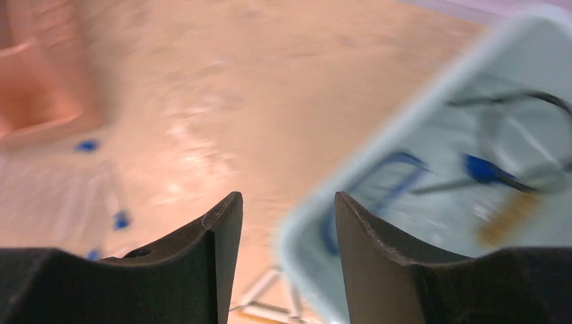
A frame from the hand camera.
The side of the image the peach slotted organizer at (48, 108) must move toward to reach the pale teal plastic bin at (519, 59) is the right.
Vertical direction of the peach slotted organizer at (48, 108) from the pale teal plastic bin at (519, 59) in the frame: down
